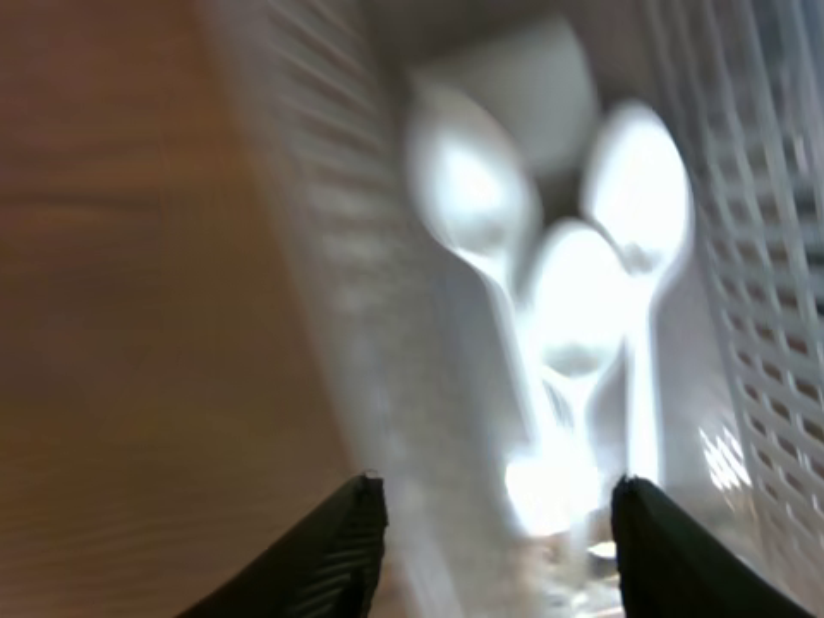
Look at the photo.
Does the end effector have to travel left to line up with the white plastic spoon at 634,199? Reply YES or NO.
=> NO
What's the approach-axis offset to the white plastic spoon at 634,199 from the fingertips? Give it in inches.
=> about 4.9 inches
